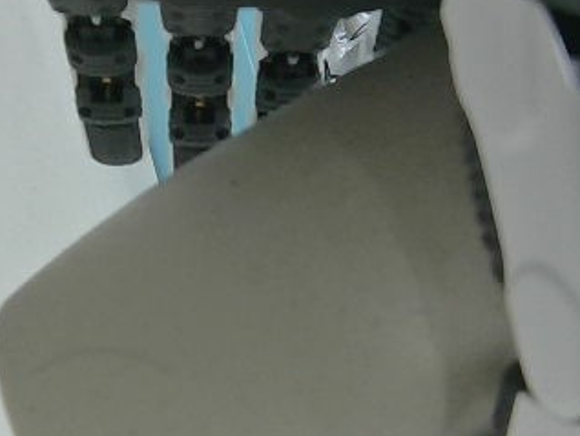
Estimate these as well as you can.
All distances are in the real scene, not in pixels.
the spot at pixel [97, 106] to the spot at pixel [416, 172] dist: 10.4 cm
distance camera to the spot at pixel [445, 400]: 11.1 cm
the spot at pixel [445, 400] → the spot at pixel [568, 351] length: 2.8 cm
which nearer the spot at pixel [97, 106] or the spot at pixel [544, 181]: the spot at pixel [544, 181]
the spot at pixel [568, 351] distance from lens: 8.7 cm
